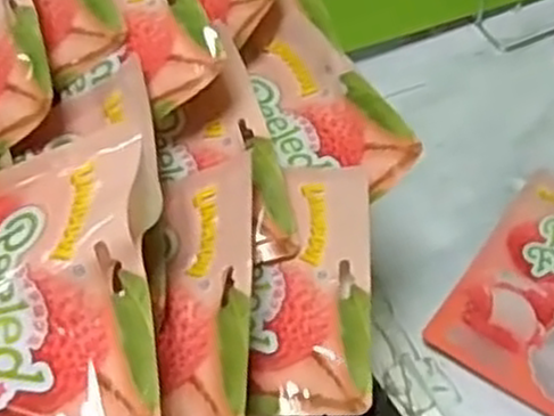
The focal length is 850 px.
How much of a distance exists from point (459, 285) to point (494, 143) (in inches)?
6.18

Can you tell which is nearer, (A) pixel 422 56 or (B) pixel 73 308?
(B) pixel 73 308

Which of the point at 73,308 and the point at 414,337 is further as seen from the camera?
the point at 414,337

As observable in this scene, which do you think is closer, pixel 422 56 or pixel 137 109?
pixel 137 109

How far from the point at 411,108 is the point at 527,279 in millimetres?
191

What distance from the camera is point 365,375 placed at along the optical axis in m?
0.438

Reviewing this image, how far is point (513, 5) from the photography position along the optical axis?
0.843 metres

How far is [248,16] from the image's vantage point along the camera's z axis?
543mm

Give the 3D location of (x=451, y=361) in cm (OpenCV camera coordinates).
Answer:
(13.0, 11.5, 62.0)

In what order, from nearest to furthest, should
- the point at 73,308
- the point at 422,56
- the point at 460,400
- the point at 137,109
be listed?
the point at 73,308
the point at 137,109
the point at 460,400
the point at 422,56

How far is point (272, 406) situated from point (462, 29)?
1.766ft

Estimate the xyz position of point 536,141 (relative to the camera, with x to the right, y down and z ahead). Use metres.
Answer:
(0.240, -0.061, 0.763)

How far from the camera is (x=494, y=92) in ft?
2.563

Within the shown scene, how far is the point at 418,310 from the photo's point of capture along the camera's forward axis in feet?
2.147

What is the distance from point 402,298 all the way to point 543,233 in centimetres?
13.6

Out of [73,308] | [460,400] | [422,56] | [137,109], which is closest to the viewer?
[73,308]

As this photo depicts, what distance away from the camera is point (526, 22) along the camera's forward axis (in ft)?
2.762

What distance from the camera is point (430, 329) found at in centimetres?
63.6

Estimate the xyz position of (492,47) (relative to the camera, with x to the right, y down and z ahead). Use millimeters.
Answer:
(213, -158, 823)

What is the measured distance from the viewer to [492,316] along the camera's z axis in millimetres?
644

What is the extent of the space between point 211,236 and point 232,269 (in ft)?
0.101

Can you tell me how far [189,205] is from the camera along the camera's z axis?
47.1 cm

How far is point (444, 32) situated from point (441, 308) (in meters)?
0.328
